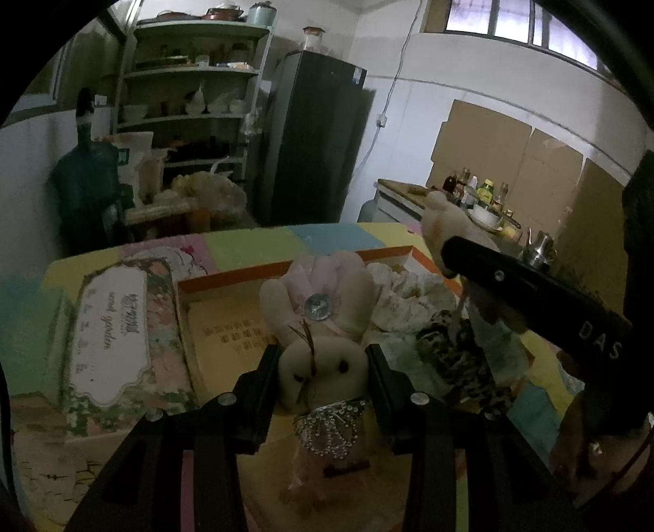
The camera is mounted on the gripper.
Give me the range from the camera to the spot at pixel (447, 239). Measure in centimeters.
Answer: The depth is 13.4 cm.
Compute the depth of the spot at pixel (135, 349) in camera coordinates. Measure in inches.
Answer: It's 4.1 in away.
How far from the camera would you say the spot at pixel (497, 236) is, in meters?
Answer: Roughly 0.912 m from the viewpoint.
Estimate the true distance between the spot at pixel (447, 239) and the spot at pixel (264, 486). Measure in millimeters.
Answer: roughly 183 mm
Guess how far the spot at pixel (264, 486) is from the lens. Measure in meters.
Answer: The spot at pixel (264, 486) sits about 0.110 m away.
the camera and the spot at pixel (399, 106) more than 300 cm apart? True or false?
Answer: false
